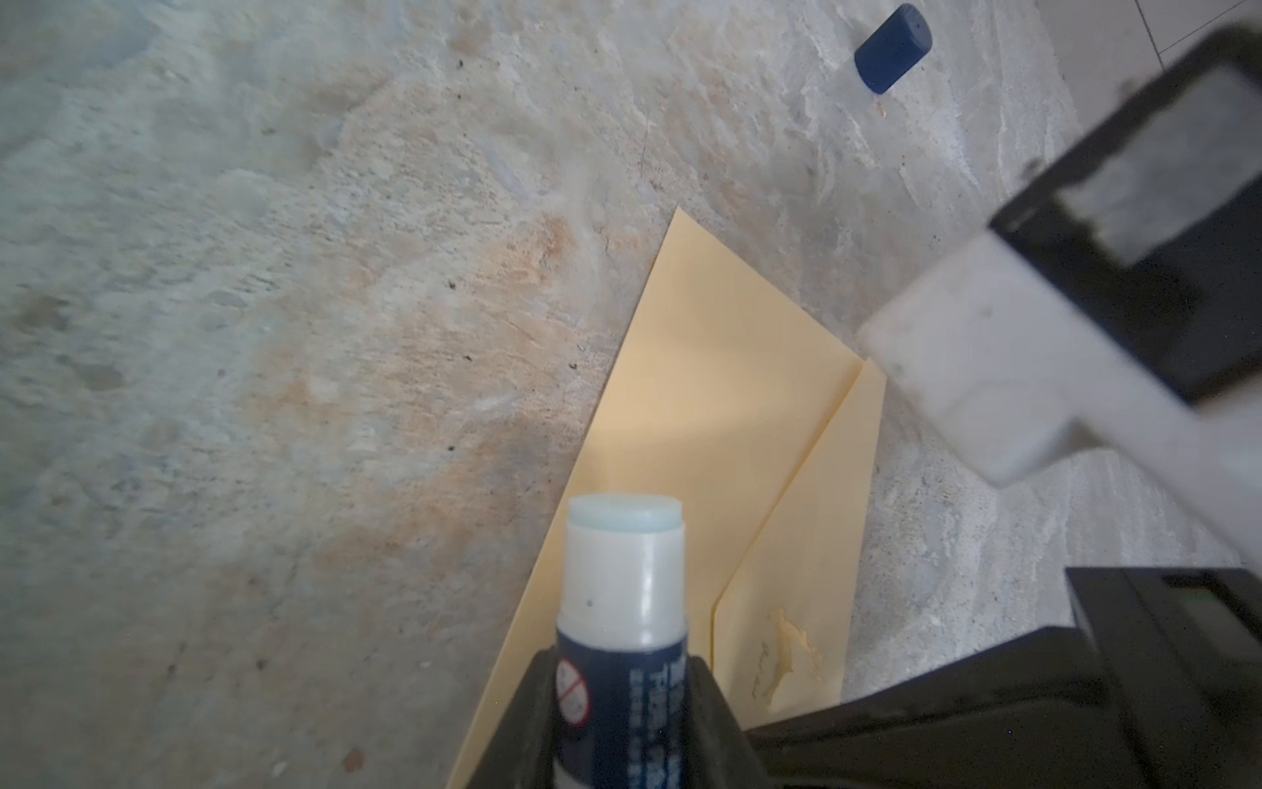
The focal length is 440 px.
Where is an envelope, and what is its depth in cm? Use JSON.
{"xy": [717, 410], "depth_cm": 14.2}
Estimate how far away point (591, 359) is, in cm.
12.6
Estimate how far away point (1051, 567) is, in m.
0.22
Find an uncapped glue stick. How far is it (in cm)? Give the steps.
Position in the image: (625, 574)
Edge pixels: (557, 640), (685, 643)
Span in pixels = √((685 - 557)² + (643 - 640)²) = 128 px
True span ≈ 2.3 cm
Depth = focal length × true span / span in pixels = 440 × 2.3 / 128 = 7.9 cm
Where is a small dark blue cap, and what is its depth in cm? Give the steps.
Position in the image: (892, 47)
Edge pixels: (875, 31), (912, 67)
Span in pixels = √((912 - 875)² + (67 - 31)²) = 52 px
True span ≈ 2.6 cm
Depth = focal length × true span / span in pixels = 440 × 2.6 / 52 = 22.0 cm
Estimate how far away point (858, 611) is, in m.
0.15
